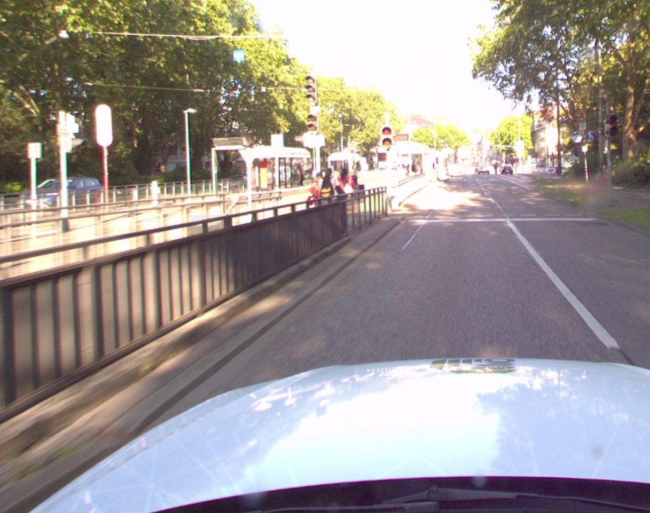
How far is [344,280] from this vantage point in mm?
7600

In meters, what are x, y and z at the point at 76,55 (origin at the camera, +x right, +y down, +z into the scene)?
(-15.64, -13.15, 37.38)

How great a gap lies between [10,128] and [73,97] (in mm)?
7044

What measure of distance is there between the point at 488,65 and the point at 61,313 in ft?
106

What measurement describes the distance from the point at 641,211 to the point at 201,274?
13033mm

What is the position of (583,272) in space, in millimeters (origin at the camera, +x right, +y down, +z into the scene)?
(3721, 300, 7035)

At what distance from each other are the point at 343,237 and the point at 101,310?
23.3 feet

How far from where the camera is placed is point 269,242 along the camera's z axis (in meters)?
7.29

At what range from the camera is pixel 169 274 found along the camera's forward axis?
5.07 m

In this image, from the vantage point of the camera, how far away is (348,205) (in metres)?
11.6

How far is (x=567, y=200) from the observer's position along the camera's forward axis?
774 inches

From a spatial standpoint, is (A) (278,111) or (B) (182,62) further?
(A) (278,111)

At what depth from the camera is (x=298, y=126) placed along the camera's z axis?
69.1 metres

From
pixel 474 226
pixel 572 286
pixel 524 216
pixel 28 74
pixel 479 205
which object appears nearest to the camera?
pixel 572 286

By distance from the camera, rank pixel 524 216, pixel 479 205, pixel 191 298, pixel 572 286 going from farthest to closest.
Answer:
pixel 479 205
pixel 524 216
pixel 572 286
pixel 191 298

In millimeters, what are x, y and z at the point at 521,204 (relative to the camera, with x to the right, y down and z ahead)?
(7824, -1919, 19739)

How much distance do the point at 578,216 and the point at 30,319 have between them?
14.6 metres

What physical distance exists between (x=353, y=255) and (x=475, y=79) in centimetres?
3031

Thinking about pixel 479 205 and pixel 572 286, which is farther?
pixel 479 205

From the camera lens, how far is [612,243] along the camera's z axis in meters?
9.43

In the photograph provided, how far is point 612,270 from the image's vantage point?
22.8 feet

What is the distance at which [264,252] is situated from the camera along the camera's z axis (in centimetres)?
709

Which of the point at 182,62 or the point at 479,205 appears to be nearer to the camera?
the point at 479,205
